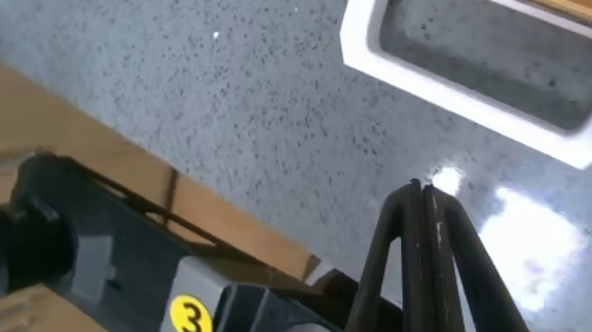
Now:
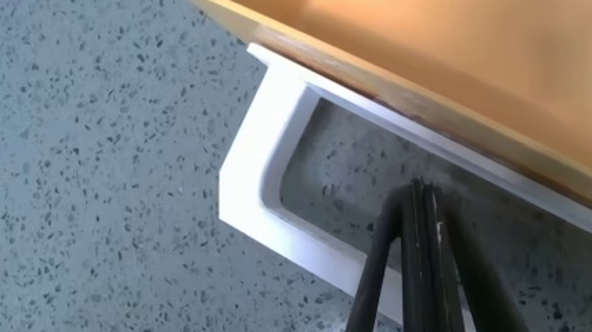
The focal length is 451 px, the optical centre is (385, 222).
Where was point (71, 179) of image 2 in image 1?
[225, 8]
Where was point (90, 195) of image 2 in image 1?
[239, 19]
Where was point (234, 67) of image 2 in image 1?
out of view
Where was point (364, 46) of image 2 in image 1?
out of view
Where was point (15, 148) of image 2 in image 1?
out of view
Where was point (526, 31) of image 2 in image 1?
out of view
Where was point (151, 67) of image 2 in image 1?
out of view
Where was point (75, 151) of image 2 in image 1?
out of view
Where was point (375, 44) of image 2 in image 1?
out of view
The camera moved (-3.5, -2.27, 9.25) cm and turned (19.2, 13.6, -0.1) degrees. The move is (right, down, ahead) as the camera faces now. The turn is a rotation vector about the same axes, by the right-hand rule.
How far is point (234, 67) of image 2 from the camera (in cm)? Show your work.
Same point in image 1: out of view, so can't triangulate
Depth by eye ≈ 18.7 cm
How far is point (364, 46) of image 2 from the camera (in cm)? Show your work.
Same point in image 1: out of view, so can't triangulate
Depth by eye ≈ 16.6 cm
